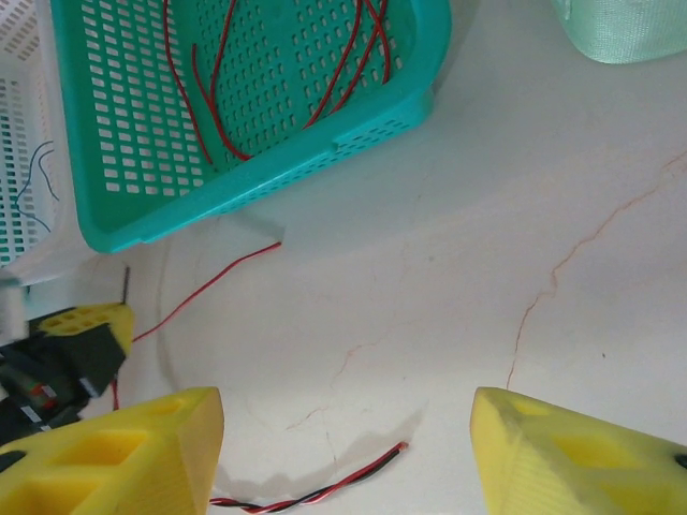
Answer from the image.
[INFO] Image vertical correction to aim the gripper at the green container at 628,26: up
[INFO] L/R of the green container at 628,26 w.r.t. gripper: right
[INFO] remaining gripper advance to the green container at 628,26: 14.5 centimetres
